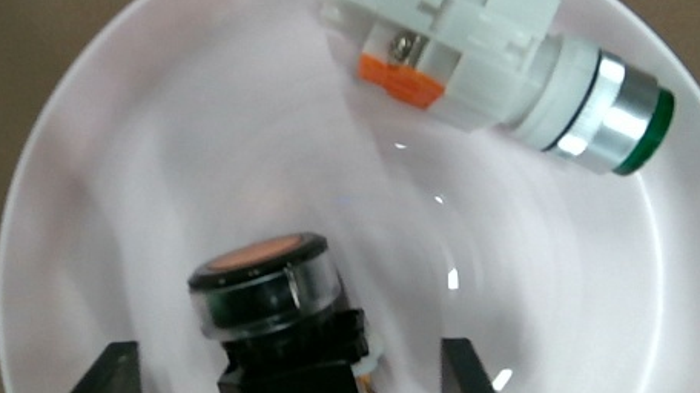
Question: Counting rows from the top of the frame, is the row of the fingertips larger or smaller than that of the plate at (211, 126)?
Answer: larger

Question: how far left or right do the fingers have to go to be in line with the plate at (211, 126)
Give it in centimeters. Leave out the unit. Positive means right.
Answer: -2.0

